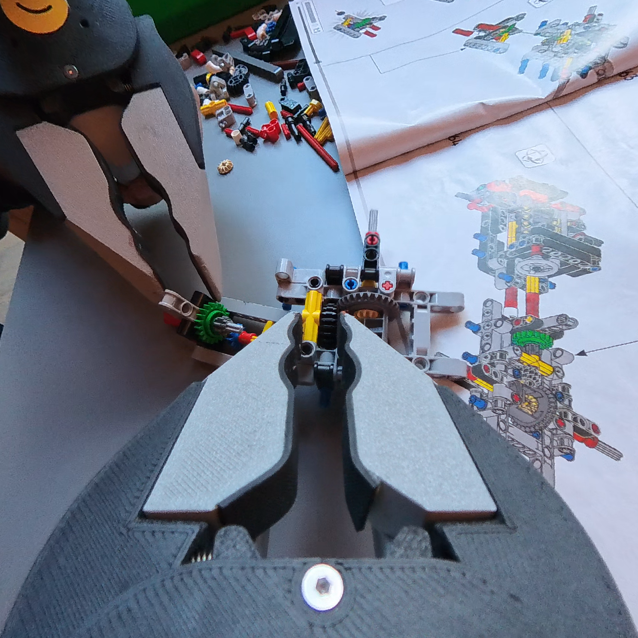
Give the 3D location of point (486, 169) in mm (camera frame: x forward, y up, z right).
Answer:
(204, 83, 95)

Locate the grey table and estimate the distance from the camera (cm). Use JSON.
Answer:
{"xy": [87, 384], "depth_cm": 21.9}

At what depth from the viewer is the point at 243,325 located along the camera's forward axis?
0.181 metres

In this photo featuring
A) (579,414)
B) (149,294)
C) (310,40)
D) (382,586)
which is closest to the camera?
(382,586)

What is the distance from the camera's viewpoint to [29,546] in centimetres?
17.5

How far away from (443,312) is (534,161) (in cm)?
10.8

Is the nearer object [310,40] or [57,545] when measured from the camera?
[57,545]

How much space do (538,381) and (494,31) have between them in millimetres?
254

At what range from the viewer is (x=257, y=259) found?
0.754 feet

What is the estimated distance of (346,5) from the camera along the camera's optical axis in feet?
1.129

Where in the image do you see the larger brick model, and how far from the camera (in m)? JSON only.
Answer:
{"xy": [373, 294], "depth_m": 0.151}

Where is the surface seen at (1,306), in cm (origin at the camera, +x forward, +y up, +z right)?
(158.1, 4.5, -143.1)

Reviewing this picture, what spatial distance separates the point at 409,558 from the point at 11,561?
233 millimetres

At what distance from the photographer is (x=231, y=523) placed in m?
0.061

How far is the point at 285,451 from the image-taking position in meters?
0.073

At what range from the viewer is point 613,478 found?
0.387 feet

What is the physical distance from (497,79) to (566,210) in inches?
4.24

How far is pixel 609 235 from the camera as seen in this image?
0.537ft

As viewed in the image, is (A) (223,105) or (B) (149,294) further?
(A) (223,105)
